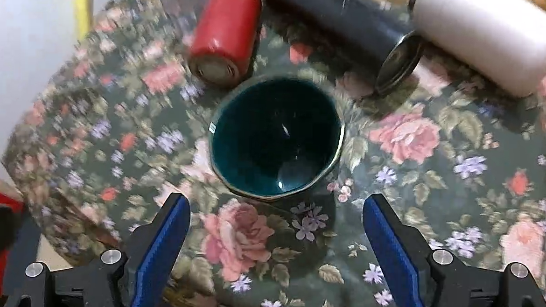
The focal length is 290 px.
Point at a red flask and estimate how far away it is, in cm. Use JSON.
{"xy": [227, 37], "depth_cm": 25.1}
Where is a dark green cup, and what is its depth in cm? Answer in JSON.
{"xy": [276, 140], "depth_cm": 19.4}
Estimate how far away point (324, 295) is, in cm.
17.4
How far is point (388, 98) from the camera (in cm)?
23.8
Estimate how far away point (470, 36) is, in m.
0.191
